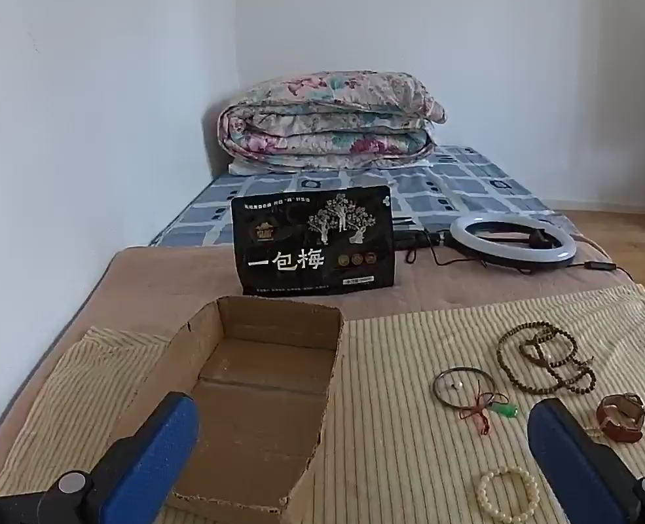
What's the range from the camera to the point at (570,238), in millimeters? The camera is 685 millimeters from the point at (570,238).
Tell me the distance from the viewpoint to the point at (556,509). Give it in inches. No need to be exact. About 10 inches.
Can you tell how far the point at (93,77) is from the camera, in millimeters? That's 614 millimeters.
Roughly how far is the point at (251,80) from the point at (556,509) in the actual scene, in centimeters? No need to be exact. About 179 centimeters, straight-line.
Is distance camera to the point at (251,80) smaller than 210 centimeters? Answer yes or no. yes
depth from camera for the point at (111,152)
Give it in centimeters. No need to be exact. Roughly 71 centimeters.
